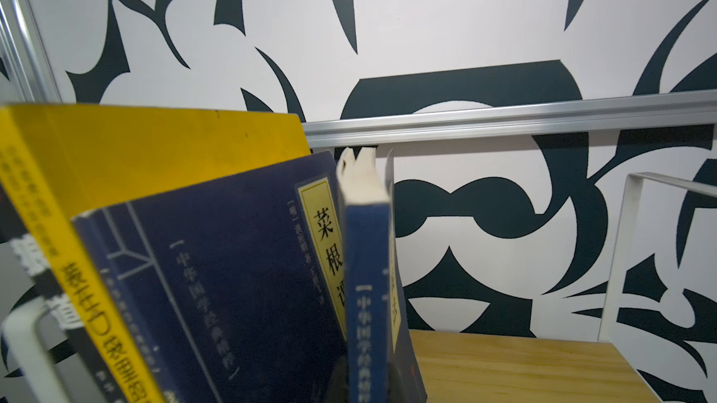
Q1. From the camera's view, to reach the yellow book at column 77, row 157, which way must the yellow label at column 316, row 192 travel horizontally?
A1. left

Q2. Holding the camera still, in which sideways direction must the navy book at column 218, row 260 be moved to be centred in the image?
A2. right

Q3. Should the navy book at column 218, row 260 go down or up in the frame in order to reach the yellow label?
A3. up

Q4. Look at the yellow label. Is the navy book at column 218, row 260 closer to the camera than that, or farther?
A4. closer

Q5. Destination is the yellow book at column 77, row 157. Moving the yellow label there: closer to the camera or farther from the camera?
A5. closer

